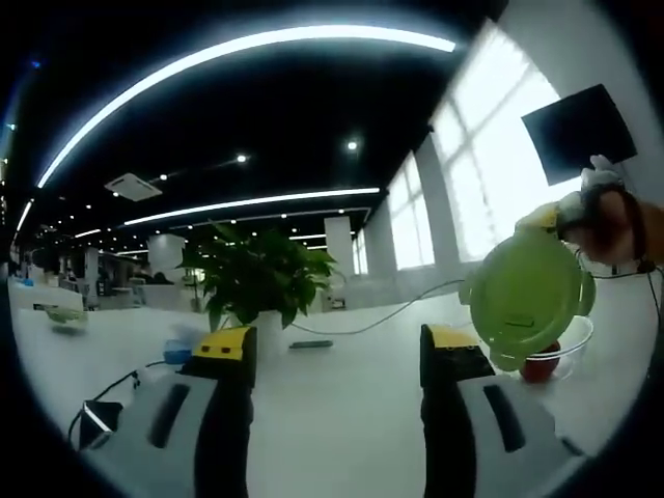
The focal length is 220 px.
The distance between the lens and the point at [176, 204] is 378 cm.
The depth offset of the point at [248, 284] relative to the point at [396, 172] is -360 cm.
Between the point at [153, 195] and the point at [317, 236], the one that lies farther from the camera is the point at [317, 236].
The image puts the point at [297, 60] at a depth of 167 cm.
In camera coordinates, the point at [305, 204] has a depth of 497 cm.
